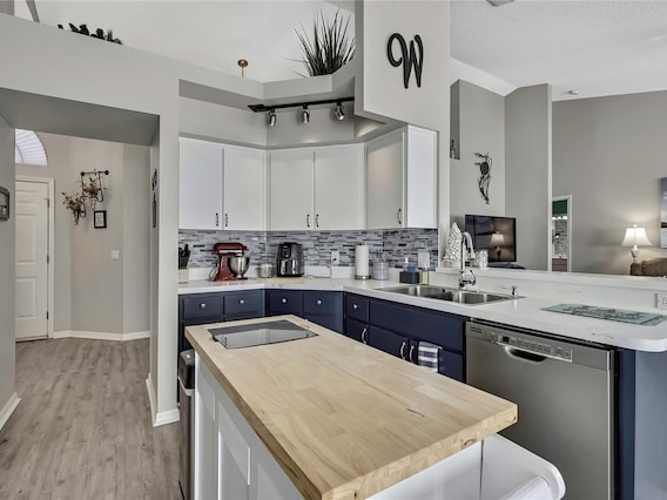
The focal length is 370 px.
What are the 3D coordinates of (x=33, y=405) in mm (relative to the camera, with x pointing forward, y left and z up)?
(2890, 2381, -1234)

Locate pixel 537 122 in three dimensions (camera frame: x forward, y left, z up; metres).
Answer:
(5.05, -2.77, 1.73)

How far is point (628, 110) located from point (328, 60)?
207 inches

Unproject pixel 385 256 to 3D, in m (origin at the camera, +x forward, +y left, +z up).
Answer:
(3.69, -0.52, -0.06)

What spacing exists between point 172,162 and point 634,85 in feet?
20.2

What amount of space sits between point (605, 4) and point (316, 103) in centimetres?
273

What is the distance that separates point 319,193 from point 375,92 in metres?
1.12

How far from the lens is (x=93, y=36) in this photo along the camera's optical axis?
2.42 metres

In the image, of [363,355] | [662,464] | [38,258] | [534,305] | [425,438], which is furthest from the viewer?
[38,258]

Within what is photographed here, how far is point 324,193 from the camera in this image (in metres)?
3.50

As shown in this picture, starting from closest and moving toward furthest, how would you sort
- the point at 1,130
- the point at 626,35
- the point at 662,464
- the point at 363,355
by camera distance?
the point at 363,355, the point at 662,464, the point at 1,130, the point at 626,35

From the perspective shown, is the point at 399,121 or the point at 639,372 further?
the point at 399,121

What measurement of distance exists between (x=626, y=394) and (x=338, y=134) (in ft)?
9.19

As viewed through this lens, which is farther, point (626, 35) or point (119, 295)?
point (119, 295)

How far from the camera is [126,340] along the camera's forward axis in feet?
16.1

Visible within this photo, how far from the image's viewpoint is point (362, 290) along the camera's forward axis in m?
2.88

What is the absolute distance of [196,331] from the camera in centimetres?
155

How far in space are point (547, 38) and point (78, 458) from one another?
5389 mm

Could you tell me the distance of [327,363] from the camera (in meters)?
1.15

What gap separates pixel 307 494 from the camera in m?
0.59

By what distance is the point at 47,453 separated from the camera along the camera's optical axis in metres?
2.25

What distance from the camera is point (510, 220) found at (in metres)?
4.75

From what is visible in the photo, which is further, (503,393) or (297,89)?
(297,89)
